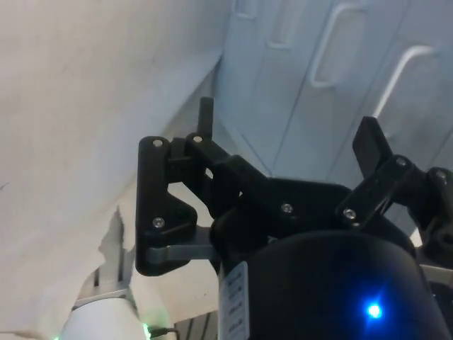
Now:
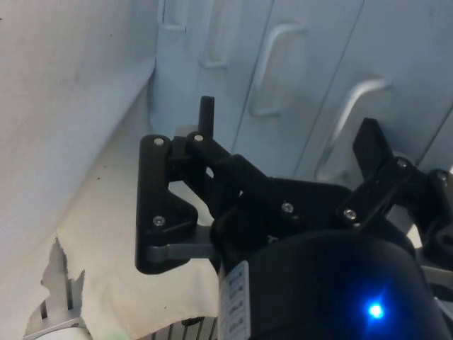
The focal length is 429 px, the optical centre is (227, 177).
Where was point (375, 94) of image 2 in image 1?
[425, 60]
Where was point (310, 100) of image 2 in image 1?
[365, 72]
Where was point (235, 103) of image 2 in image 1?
[294, 81]
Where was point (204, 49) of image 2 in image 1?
[271, 31]
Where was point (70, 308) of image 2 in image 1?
[120, 280]
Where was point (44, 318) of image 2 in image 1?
[95, 286]
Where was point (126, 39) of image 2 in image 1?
[199, 27]
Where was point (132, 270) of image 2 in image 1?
hidden
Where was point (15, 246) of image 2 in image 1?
[82, 209]
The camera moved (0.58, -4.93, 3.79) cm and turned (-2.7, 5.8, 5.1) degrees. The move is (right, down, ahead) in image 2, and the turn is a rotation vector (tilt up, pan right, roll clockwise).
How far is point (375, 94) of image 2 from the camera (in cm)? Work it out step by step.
Match in image 1: (425, 60)
Lens distortion: small
Without the rotation = (425, 60) rotated by (2.7, -5.8, -5.1) degrees = (365, 28)
Parallax in y = 28 − 94 = -66 px
Pixels from centre = 28 − 177 = -149 px
Depth = (focal length × move down − pixels from centre × move ahead) ÷ parallax = (429 × (-4.93) − (-149) × 3.79) ÷ (-66) = (-2114.97 − (-564.71)) ÷ (-66) = -1550.26 ÷ (-66) = 23.5 cm
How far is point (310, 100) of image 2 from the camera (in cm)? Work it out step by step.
Match in image 1: (365, 72)
Lens distortion: small
Without the rotation = (365, 72) rotated by (2.7, -5.8, -5.1) degrees = (309, 43)
Parallax in y = 43 − 100 = -57 px
Pixels from centre = 43 − 177 = -134 px
Depth = (focal length × move down − pixels from centre × move ahead) ÷ parallax = (429 × (-4.93) − (-134) × 3.79) ÷ (-57) = (-2114.97 − (-507.86)) ÷ (-57) = -1607.11 ÷ (-57) = 28.2 cm
